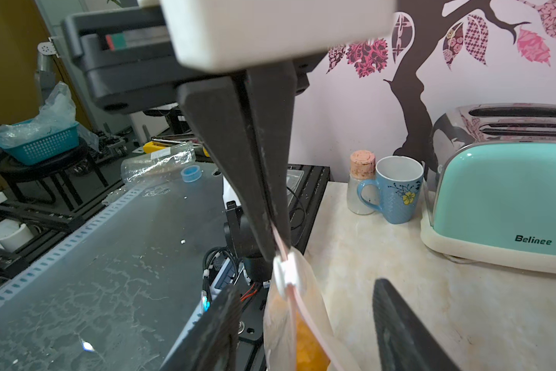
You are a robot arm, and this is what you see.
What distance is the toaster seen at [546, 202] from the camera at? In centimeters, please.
Around 34.2 centimeters.

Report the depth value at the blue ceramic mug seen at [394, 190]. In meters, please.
Close to 0.452 meters.

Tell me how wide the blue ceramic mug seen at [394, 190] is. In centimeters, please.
About 8.7 centimeters across.

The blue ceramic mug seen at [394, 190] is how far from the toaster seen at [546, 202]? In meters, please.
0.198 meters

